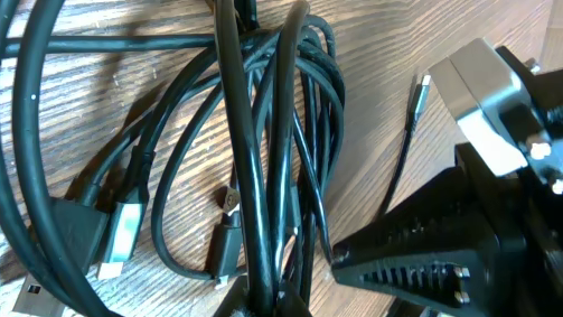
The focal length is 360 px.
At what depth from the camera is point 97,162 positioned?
104 millimetres

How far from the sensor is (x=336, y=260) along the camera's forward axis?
198 millimetres

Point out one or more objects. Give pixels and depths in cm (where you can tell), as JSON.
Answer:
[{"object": "cables", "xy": [245, 132]}, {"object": "silver plug", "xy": [116, 239], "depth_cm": 10.7}]

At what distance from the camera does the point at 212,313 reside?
0.16m

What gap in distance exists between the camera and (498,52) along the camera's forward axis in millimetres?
136

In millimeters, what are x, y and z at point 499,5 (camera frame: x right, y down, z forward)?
(240, -169, 409)

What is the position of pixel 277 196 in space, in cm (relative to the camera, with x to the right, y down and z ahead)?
(-0.1, 0.8, 7.9)

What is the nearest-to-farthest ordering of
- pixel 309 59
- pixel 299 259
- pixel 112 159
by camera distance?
pixel 112 159 → pixel 309 59 → pixel 299 259

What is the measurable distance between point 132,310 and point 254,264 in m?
0.08

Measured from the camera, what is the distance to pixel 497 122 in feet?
0.40

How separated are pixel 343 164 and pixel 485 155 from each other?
0.10 meters

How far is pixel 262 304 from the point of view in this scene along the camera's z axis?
0.244 feet

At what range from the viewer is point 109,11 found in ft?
0.32

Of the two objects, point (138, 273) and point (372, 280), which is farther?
point (372, 280)

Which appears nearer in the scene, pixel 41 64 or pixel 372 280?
pixel 41 64

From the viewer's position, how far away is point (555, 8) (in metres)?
0.70

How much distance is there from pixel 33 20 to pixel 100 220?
2.14 inches

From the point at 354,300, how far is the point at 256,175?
0.810 ft
